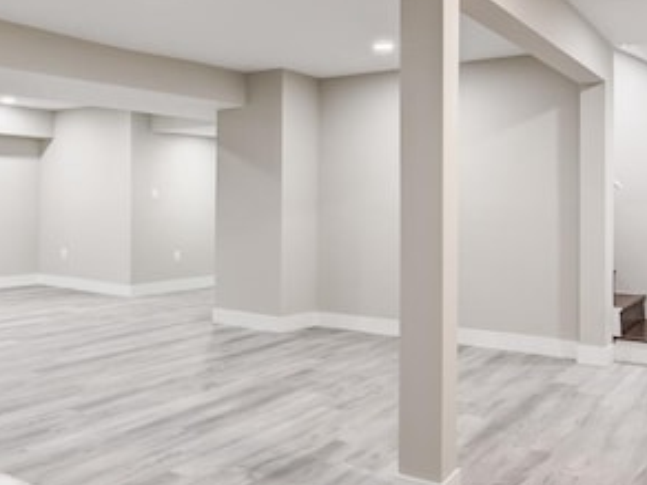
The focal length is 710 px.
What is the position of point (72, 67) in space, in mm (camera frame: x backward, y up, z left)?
(-5004, 1282, 1845)

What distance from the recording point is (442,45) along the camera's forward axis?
108 inches

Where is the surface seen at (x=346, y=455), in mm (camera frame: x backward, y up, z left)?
(-3487, -1004, -97)

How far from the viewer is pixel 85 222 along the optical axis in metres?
8.97

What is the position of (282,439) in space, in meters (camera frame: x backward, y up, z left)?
(-3.68, -0.99, 0.22)

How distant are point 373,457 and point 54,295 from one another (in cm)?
622

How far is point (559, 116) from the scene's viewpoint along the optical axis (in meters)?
5.73

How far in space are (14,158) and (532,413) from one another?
7.50 meters

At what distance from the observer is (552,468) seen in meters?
3.43

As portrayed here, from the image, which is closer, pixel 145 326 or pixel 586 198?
pixel 586 198

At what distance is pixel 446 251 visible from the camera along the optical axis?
2.81 m

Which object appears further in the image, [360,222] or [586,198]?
[360,222]

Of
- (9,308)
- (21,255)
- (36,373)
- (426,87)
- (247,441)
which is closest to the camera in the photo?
(426,87)

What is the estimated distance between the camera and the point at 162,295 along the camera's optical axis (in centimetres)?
882

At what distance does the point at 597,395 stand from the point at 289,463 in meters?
2.31

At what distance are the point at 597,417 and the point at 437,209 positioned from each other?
2.13 metres

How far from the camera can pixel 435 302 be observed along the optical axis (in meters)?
2.81

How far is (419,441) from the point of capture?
2.87 m

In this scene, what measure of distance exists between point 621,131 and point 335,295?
2937 mm

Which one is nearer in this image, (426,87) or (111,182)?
(426,87)

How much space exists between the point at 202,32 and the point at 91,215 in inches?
183

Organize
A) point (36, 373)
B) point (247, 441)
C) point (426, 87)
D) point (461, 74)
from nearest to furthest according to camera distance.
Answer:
point (426, 87), point (247, 441), point (36, 373), point (461, 74)

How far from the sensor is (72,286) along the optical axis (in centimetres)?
916
